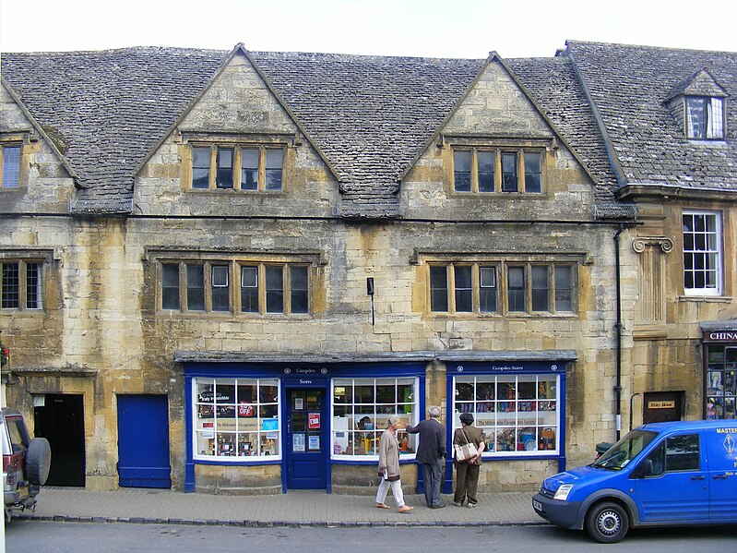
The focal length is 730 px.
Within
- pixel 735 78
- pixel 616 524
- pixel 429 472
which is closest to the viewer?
pixel 616 524

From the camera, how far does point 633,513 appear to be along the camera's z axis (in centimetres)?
1278

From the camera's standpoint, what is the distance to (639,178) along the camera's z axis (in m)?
18.4

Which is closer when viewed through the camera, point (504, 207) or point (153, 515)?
point (153, 515)

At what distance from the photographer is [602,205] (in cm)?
1789

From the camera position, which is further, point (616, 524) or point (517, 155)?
point (517, 155)

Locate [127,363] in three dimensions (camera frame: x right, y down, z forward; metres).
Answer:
(-5.58, 2.01, 16.97)

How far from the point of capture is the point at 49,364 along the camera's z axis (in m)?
17.0

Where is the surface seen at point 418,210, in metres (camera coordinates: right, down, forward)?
(1.18, -1.56, 17.41)

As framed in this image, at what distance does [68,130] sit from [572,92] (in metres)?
14.3

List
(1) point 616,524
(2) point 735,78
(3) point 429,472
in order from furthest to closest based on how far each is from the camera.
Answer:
(2) point 735,78 > (3) point 429,472 > (1) point 616,524

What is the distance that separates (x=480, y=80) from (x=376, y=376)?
7.62 m

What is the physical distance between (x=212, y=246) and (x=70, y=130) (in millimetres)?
5743

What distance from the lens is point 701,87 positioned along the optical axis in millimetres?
20391

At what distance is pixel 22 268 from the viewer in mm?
17062

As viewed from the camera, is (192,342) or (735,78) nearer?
(192,342)

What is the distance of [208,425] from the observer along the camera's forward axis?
666 inches

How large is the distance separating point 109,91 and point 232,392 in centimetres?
974

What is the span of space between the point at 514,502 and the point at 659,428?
13.7 feet

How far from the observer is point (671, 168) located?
19.0 metres

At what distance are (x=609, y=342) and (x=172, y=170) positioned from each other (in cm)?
1120

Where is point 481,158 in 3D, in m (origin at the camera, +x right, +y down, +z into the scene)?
(2.75, -2.88, 17.86)

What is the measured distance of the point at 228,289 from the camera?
1725cm
